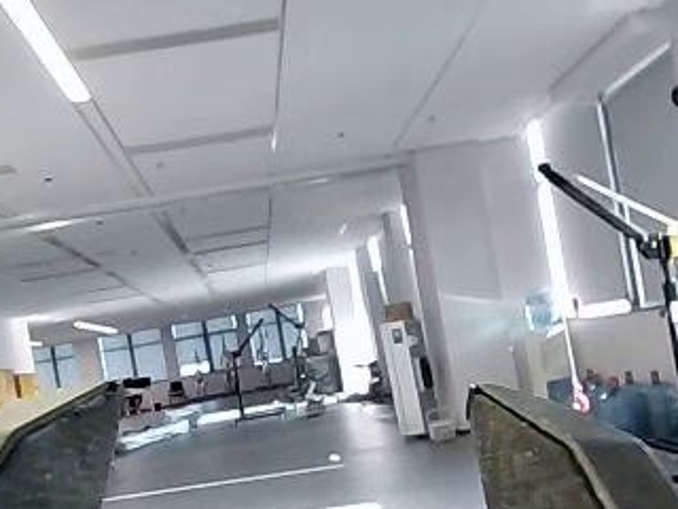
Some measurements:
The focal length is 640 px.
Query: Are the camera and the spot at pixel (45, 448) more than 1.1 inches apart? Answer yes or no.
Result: yes
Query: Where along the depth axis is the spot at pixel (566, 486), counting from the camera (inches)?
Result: 2.7
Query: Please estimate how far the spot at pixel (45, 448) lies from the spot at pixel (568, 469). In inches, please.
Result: 2.3
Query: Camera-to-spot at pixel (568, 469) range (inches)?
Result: 2.7
